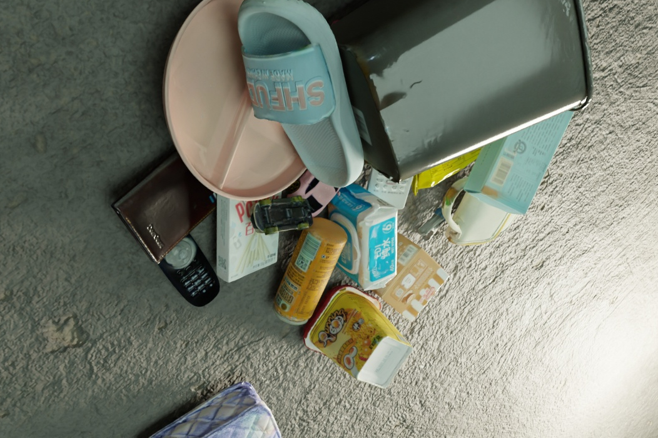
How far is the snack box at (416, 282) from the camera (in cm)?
86.7
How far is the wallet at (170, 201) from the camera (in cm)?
64.6
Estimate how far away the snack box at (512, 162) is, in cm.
76.2
